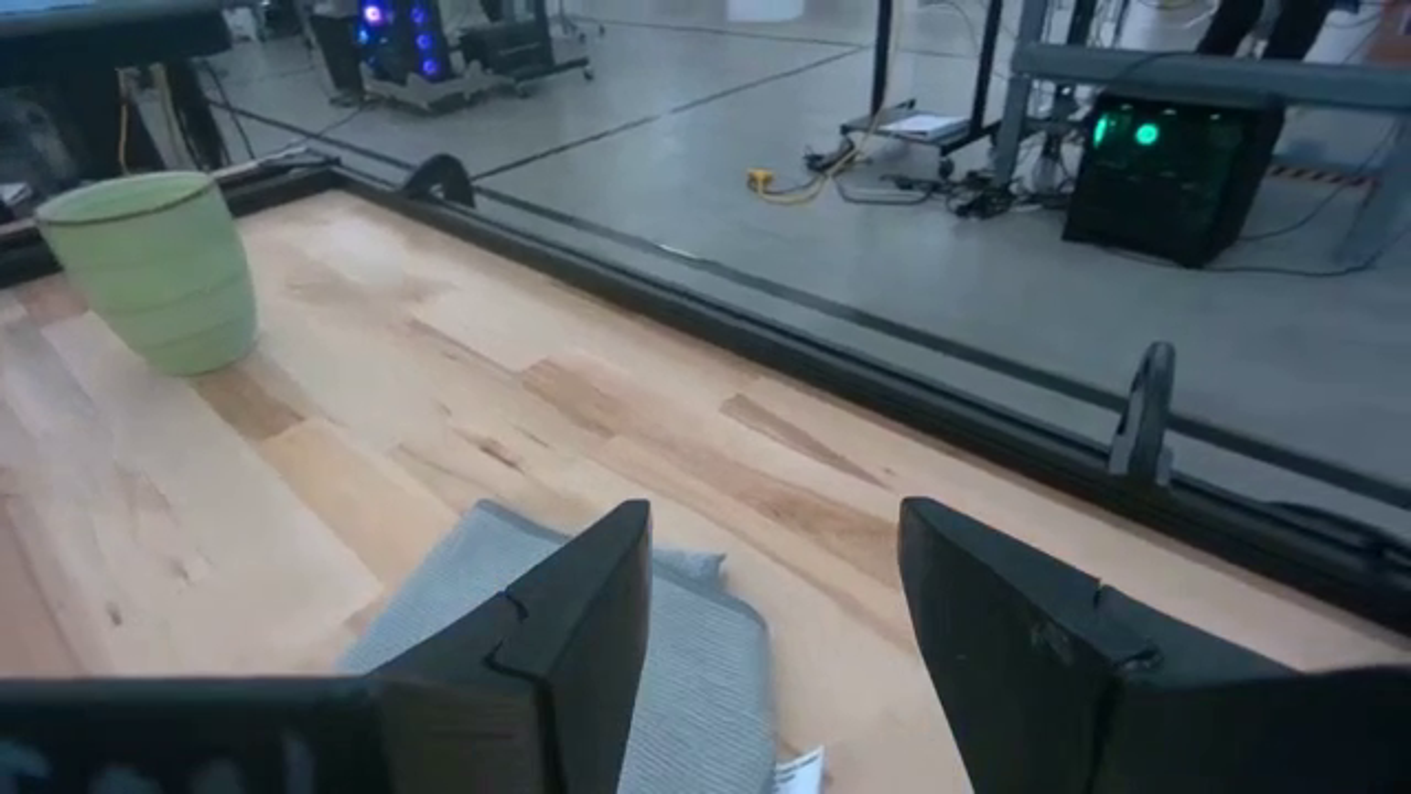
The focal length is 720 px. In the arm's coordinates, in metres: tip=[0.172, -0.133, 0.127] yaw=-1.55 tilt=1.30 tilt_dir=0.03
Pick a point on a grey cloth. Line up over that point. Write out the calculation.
Grey cloth: pixel (702, 717)
Going straight down, the gripper lands: below the picture
Error right in the picture ≈ -0.014 m
Error up in the picture ≈ 0.049 m
Picture right, in the arm's axes = (cos(yaw), sin(yaw)) = (cos(-1.55), sin(-1.55)) = (0.021, -1.000)
Picture up, in the arm's axes = (-sin(yaw), cos(yaw)) = (1.000, 0.021)
Move = error right × picture right + error up × picture up = -0.014 × (0.021, -1.000) + 0.049 × (1.000, 0.021) = (0.049, 0.015) m
New position = tip + move = (0.172, -0.133) + (0.049, 0.015) = (0.221, -0.118) m
Length of the move = √(0.049² + 0.015²) = 0.051 m
Lined up already (within 0.02 m)? 0.051 ≥ 0.02, so no
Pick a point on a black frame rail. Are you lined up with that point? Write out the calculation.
Black frame rail: pixel (1334, 559)
Going straight down, the gripper lands: below the picture
Error right in the picture ≈ 0.223 m
Error up in the picture ≈ 0.105 m
Picture right, in the arm's axes = (cos(yaw), sin(yaw)) = (cos(-1.55), sin(-1.55)) = (0.021, -1.000)
Picture up, in the arm's axes = (-sin(yaw), cos(yaw)) = (1.000, 0.021)
Move = error right × picture right + error up × picture up = 0.223 × (0.021, -1.000) + 0.105 × (1.000, 0.021) = (0.110, -0.221) m
New position = tip + move = (0.172, -0.133) + (0.110, -0.221) = (0.282, -0.354) m
Length of the move = √(0.110² + (-0.221)²) = 0.247 m
Lined up (within 0.02 m)? 0.247 ≥ 0.02, so no
